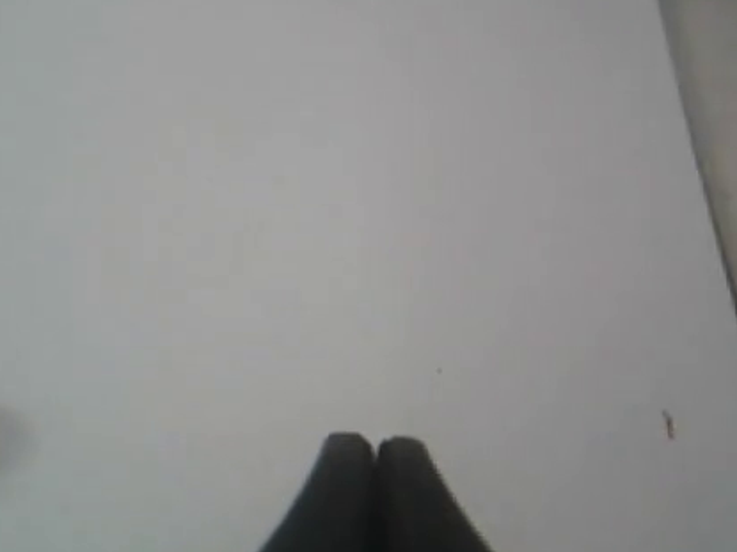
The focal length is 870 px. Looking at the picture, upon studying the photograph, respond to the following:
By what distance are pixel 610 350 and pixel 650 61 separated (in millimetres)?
241

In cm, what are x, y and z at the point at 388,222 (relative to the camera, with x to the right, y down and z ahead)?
(1.1, -3.0, 49.6)

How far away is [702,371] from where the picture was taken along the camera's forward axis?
18.16 inches

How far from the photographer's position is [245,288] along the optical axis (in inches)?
18.22

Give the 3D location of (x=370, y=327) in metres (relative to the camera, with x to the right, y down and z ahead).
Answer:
(0.001, 0.027, 0.457)

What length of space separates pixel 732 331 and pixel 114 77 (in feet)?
1.276

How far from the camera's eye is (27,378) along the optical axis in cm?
42.1

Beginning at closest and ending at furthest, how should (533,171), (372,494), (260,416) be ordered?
1. (372,494)
2. (260,416)
3. (533,171)

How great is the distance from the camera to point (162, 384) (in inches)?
16.80

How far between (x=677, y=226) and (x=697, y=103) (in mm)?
114

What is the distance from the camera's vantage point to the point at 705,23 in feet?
2.079

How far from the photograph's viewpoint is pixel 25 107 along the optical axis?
51.6 cm

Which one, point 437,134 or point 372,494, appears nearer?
point 372,494

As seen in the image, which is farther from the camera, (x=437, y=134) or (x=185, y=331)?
(x=437, y=134)

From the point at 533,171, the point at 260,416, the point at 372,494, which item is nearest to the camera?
the point at 372,494

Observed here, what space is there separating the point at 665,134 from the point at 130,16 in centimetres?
35.2

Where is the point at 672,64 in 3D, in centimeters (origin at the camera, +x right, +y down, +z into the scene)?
(20.9, -14.5, 60.2)

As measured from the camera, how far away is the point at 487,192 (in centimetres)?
51.7

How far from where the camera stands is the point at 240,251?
18.71 inches

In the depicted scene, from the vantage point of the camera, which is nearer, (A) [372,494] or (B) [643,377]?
(A) [372,494]

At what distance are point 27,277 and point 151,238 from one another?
65 millimetres

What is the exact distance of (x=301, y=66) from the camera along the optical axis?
0.561 meters

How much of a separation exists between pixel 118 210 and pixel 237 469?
165 millimetres
